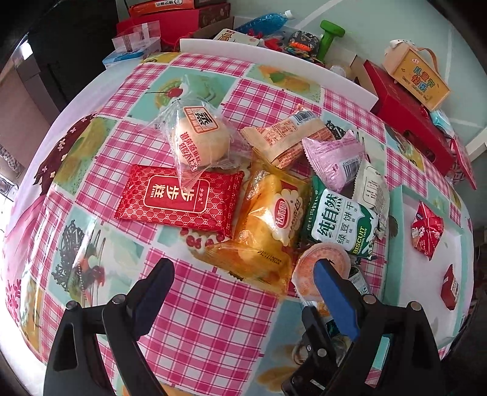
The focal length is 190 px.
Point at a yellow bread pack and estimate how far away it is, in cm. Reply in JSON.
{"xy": [257, 255], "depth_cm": 12.1}
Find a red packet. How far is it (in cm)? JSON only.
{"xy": [152, 197], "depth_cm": 15.7}
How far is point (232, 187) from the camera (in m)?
0.17
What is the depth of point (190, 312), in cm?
13.8
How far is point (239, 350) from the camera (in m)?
0.13
